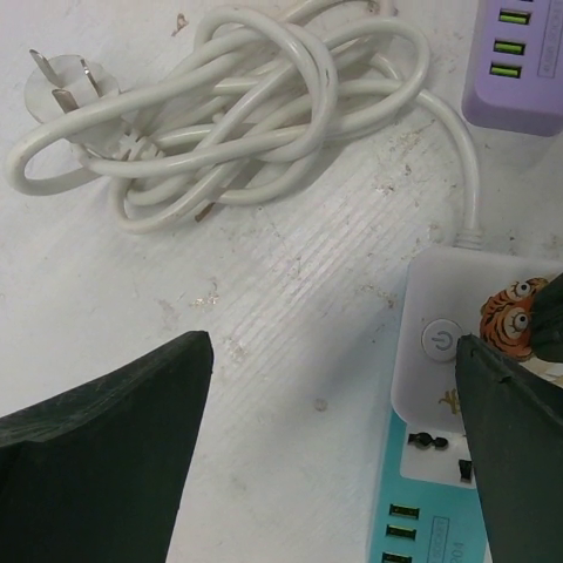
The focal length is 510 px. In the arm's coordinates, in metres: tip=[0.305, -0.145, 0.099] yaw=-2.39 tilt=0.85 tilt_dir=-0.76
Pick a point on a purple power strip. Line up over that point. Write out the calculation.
Purple power strip: pixel (540, 35)
Going straight down, the gripper lands at: (353, 315)
Offset right in the picture ≈ 0.077 m
Offset up in the picture ≈ 0.117 m
Picture right, in the arm's axes = (cos(yaw), sin(yaw)) = (cos(-2.39), sin(-2.39)) = (-0.731, -0.683)
Picture up, in the arm's axes = (-sin(yaw), cos(yaw)) = (0.683, -0.731)
Move = offset right · picture right + offset up · picture up = 0.077 · (-0.731, -0.683) + 0.117 · (0.683, -0.731) = (0.024, -0.138) m
Goal = tip + move = (0.305, -0.145) + (0.024, -0.138) = (0.329, -0.283) m
Distance to move = √(0.024² + (-0.138)²) = 0.140 m
Already lined up (within 0.02 m)? 0.140 ≥ 0.02, so no
